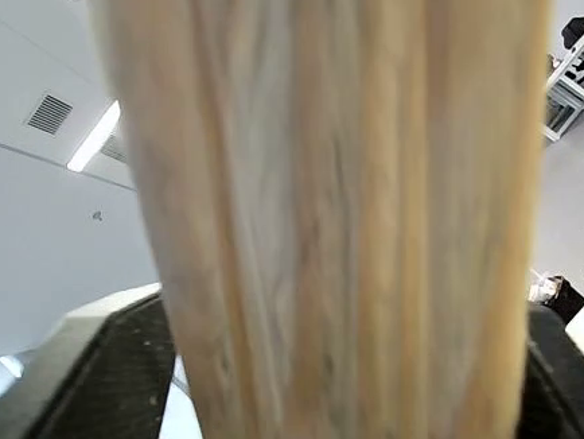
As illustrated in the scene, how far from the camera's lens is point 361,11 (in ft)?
0.15

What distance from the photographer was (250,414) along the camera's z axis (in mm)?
63

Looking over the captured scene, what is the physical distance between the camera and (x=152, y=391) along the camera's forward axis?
7.3 cm

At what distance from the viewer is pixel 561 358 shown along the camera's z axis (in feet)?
0.19

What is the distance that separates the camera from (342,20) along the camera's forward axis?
0.149 feet

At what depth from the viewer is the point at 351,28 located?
0.149ft

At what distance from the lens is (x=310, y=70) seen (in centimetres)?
4.7

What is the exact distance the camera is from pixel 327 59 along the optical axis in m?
0.05
